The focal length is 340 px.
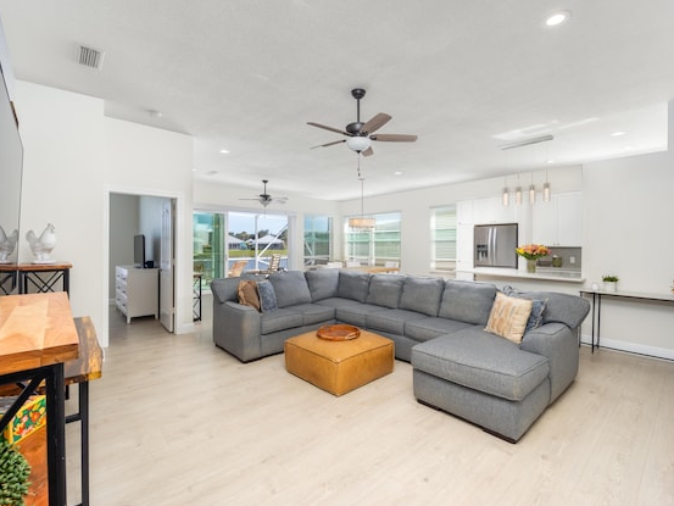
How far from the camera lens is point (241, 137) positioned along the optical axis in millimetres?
4769

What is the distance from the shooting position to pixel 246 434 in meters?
2.34

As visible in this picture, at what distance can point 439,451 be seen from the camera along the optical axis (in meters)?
2.16

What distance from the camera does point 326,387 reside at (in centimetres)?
297

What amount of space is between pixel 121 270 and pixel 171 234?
66.9 inches

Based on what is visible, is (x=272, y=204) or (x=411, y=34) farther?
(x=272, y=204)

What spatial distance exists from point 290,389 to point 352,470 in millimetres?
1179

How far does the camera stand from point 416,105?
3.66 meters

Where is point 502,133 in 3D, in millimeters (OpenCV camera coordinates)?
(2221, -1601, 4502)

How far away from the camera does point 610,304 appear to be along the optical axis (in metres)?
4.28

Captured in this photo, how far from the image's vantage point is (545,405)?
257cm

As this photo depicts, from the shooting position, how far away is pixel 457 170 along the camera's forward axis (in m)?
6.54

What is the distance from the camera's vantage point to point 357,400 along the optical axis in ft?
9.31

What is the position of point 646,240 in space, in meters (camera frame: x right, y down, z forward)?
(3.72, -0.15, 4.03)

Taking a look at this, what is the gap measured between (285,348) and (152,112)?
3159 millimetres

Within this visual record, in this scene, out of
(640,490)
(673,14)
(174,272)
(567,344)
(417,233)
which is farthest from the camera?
(417,233)

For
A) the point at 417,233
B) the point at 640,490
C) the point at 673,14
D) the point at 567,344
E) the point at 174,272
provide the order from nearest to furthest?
the point at 640,490 < the point at 673,14 < the point at 567,344 < the point at 174,272 < the point at 417,233

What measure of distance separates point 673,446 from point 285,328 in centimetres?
339

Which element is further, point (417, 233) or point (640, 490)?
point (417, 233)

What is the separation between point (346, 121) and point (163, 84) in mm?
1993

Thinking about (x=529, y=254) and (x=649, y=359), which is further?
(x=529, y=254)

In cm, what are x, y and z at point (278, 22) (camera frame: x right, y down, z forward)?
(-41, -160, 234)

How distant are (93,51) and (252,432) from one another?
3.25 meters
